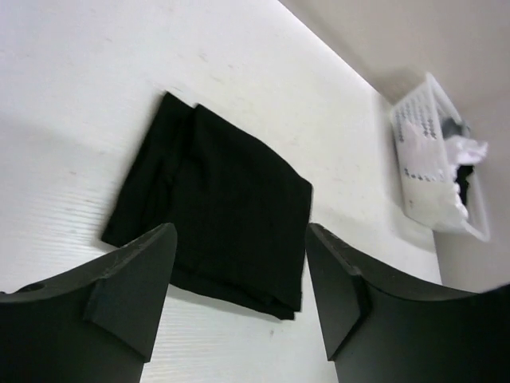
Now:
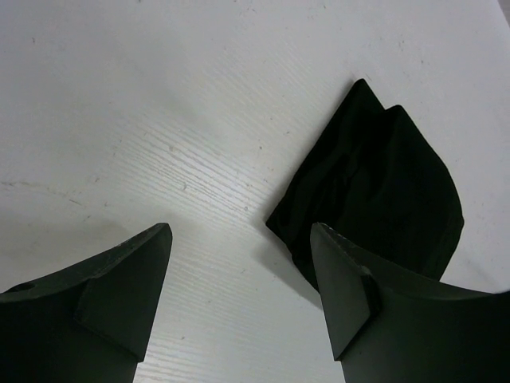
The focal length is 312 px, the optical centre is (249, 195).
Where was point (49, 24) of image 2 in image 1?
out of view
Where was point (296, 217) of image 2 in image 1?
[130, 224]
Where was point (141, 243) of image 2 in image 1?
on the gripper
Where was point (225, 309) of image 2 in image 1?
hidden
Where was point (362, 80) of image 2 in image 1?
[168, 92]
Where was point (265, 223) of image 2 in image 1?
[100, 239]
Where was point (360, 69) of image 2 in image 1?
[166, 84]
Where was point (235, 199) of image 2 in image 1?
[58, 226]
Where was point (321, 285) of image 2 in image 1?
on the gripper
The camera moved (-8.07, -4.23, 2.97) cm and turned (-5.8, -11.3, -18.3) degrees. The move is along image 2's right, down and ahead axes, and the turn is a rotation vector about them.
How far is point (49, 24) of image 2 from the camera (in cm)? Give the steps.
In image 1: out of view, so can't triangulate
Depth by eye ≈ 15.7 cm
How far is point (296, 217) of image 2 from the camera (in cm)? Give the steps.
In image 1: (130, 224)
Lens distortion: small
With the camera's turn undone = (130, 224) rotated by (5.8, 11.3, 18.3) degrees = (197, 165)
Disparity in x = 197 − 296 = -99 px
Pixels from centre = 197 − 249 = -52 px
Depth = (focal length × move right − pixels from centre × move ahead) / disparity = (312 × (-8.07) − (-52) × 2.97) / (-99) = (-2517.84 − (-154.44)) / (-99) = -2363.4 / (-99) = 23.9 cm
